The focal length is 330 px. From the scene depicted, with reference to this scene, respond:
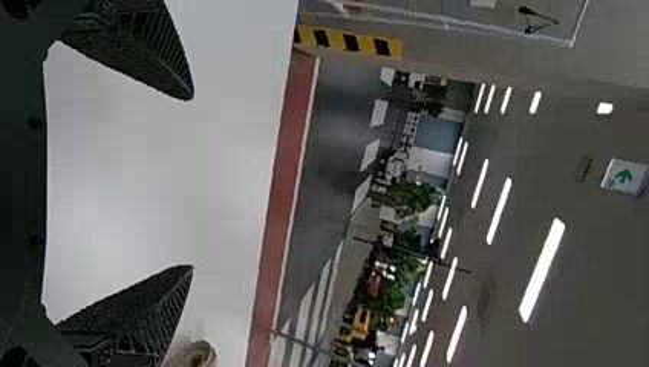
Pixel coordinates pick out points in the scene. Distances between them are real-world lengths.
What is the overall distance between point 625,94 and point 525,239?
10.762 feet

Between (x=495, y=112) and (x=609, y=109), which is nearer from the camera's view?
(x=609, y=109)

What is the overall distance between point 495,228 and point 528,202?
4.470 ft

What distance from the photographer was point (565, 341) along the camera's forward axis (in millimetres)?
3090

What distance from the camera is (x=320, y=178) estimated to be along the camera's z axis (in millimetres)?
3975

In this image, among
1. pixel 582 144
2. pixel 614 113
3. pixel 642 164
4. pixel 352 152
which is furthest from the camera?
pixel 352 152

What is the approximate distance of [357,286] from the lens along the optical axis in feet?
31.81

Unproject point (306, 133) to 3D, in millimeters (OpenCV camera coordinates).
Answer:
(-169, -459, 3148)

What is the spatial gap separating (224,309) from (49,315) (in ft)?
0.99

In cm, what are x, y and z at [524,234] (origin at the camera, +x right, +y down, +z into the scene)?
(284.1, 74.9, 468.8)

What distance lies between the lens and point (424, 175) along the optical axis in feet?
40.58

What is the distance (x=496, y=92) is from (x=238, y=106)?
9.81 m

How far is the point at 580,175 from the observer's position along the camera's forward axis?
137.89 inches

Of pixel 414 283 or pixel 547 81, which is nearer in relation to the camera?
pixel 547 81

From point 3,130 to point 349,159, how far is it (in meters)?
5.26

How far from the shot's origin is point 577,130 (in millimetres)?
3851

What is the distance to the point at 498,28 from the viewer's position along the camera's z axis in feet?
5.27

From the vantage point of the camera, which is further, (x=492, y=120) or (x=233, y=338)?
(x=492, y=120)

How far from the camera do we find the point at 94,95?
0.801 ft

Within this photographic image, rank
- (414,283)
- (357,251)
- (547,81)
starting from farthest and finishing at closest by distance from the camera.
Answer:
1. (414,283)
2. (357,251)
3. (547,81)

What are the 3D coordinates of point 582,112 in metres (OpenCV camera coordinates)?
(3.023, -0.821, 3.849)

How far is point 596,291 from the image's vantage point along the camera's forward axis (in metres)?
2.81

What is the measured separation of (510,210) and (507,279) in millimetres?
1212
